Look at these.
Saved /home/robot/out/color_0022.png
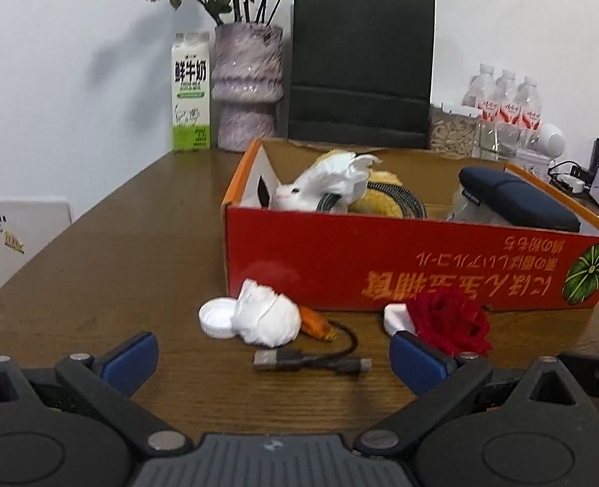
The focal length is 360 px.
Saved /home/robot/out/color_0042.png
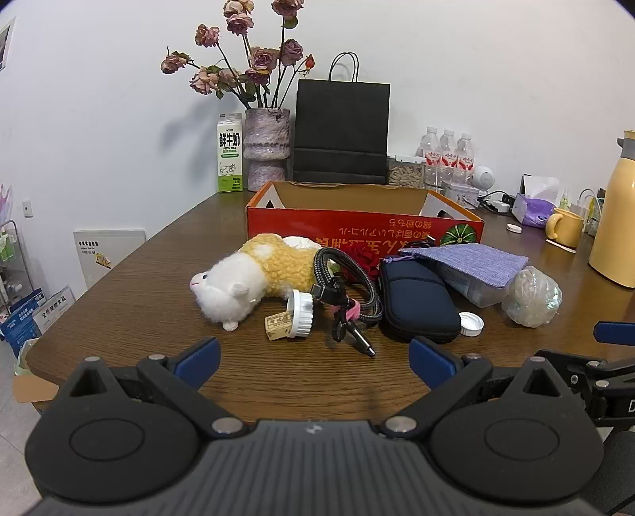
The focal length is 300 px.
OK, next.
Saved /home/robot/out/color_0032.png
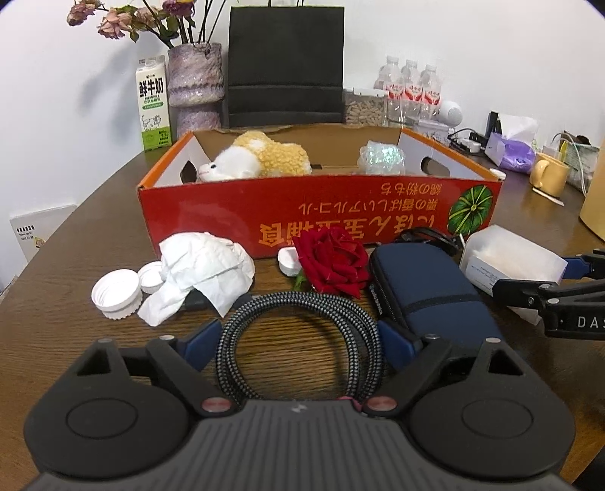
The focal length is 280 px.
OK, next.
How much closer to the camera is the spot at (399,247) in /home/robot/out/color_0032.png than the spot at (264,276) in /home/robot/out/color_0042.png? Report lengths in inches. 3.1 inches
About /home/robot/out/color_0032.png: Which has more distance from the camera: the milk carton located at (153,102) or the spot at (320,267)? The milk carton located at (153,102)
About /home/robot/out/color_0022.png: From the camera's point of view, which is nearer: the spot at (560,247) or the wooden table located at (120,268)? The spot at (560,247)
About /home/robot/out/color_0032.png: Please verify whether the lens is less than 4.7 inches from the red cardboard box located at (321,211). No
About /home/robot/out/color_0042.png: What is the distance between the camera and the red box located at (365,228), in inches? 14.5 inches
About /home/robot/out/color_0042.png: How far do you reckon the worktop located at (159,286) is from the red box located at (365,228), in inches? 10.4 inches
